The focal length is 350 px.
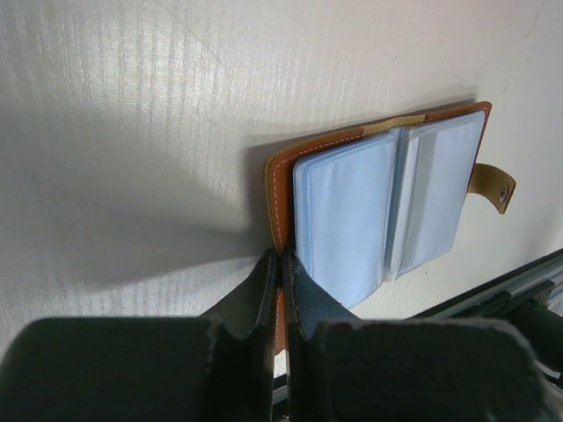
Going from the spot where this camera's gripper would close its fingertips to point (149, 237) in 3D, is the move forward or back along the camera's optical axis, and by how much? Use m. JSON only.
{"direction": "back", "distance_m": 0.034}

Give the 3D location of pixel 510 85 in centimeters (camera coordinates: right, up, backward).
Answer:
(14.3, 8.2, -21.4)

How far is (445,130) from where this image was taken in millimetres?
177

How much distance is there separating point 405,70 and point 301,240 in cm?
9.1

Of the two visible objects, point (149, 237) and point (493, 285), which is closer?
point (149, 237)

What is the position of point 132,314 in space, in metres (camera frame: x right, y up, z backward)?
(-0.054, -0.035, -0.123)

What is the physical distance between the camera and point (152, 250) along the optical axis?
11.7 centimetres

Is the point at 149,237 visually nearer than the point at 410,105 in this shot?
Yes

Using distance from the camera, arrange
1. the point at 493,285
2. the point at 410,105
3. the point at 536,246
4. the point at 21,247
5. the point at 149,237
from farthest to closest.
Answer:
the point at 536,246, the point at 493,285, the point at 410,105, the point at 149,237, the point at 21,247

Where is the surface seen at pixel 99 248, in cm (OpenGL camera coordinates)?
(-5.7, -1.0, -10.7)

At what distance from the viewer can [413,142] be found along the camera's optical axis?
0.16m

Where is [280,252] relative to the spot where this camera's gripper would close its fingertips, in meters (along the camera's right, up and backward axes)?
(0.000, 0.002, 0.009)

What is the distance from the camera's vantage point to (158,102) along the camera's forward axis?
100 millimetres

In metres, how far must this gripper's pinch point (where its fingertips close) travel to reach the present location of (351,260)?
0.04

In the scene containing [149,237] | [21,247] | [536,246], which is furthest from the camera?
[536,246]

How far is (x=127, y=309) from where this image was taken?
0.12 metres

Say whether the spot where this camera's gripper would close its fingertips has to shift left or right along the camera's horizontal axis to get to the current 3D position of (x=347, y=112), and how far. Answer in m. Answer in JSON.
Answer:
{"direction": "right", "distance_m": 0.029}

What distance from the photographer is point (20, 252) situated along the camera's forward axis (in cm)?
9.4

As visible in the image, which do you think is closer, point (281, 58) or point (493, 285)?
point (281, 58)

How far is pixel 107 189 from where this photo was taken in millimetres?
101

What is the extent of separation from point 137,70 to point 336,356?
9.3 cm

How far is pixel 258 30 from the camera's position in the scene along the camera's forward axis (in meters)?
0.11

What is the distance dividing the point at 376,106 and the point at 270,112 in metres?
0.06

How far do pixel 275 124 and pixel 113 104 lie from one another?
55 mm

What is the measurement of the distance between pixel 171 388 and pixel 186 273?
0.10m

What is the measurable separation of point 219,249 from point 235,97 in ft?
0.19

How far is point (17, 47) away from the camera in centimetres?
7.8
